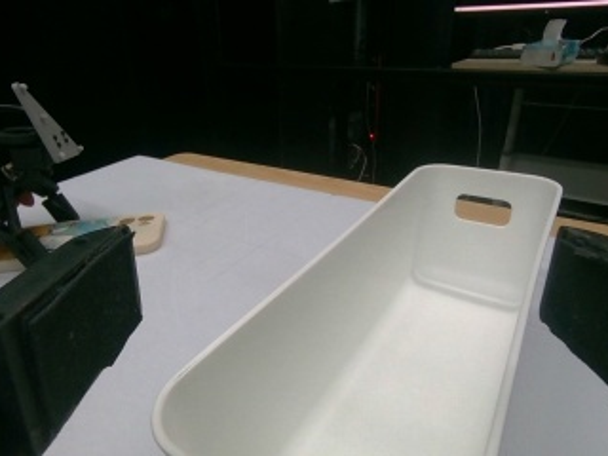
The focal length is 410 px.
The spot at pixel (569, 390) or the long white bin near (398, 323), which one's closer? The spot at pixel (569, 390) is the nearer one.
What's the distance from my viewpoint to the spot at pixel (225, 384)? 16cm or so.
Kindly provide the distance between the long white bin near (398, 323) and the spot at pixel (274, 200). It comes to 26cm.
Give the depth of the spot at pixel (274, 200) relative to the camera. Its depth is about 52cm.
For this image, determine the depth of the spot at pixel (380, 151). 219cm.
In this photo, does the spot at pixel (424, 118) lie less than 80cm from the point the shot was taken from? no
